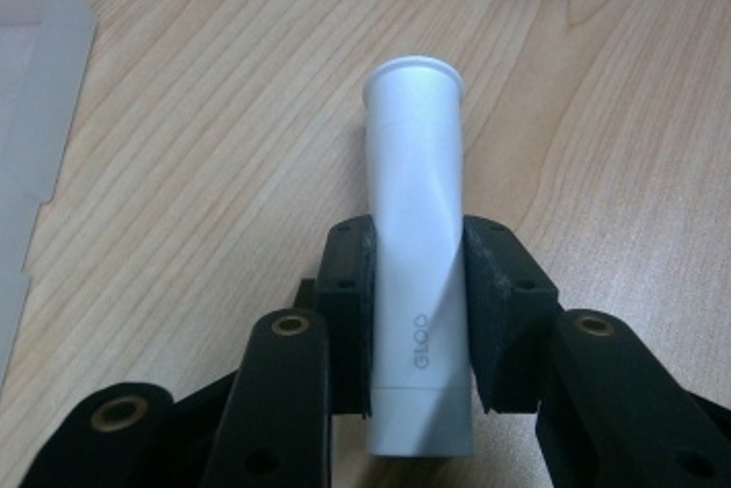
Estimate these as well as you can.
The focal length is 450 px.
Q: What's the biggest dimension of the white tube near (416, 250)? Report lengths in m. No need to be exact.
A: 0.08 m
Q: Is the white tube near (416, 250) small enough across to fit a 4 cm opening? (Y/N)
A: Y
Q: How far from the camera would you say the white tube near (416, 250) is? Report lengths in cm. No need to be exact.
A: 8 cm
